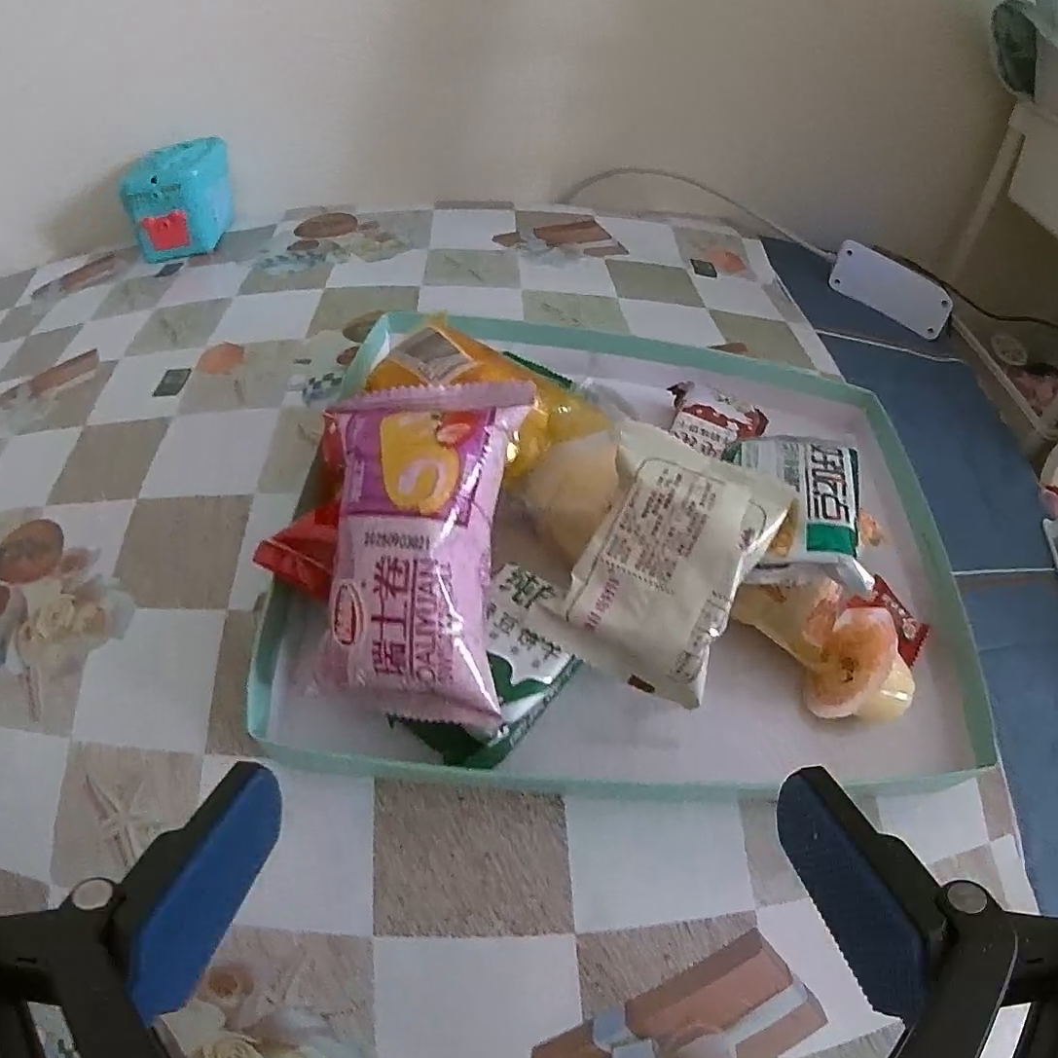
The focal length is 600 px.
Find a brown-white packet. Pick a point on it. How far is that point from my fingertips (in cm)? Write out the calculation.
Where the fingertips would meet: at (528, 756), depth ≈ 12.9 cm
Brown-white packet: at (656, 580), depth ≈ 19.0 cm
Forward = object depth - fingertip depth = 19.0 - 12.9 = 6.1 cm
Right of the fingertips ≈ 4.2 cm
Down from the fingertips ≈ -4.0 cm
Total distance = sqrt(forward^2 + right^2 + down^2) = sqrt(6.1^2 + 4.2^2 + (-4.0)^2) = 8.4 cm
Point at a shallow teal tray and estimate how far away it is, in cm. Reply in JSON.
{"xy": [948, 620], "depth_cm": 23.5}
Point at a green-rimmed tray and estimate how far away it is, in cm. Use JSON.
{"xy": [607, 739], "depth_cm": 21.3}
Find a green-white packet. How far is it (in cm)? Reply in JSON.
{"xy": [531, 669], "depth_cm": 19.7}
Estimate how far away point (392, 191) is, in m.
0.428
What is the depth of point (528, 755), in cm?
20.7
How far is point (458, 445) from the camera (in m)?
0.168
